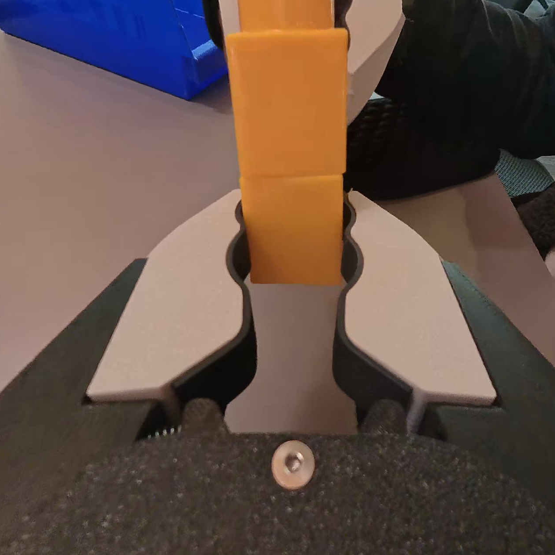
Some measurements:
**Quick one: how much further out is the spot at pixel (122, 139) than the spot at pixel (417, 328)?
Options: 80 cm | 43 cm | 13 cm | 23 cm**
23 cm

**Quick one: how much further out is the spot at pixel (52, 12) than the spot at pixel (272, 241)?
Options: 21 cm | 45 cm**
21 cm

**Quick one: how much further out is the spot at pixel (153, 109) than the spot at pixel (235, 44)?
Options: 26 cm | 14 cm**
26 cm

**11 cm: is the spot at pixel (279, 412) farther than that from the camera?
Options: No | Yes**
Yes

**How far is the spot at pixel (153, 109) from the spot at pixel (52, 12)?
Options: 7 cm | 10 cm | 14 cm**
14 cm

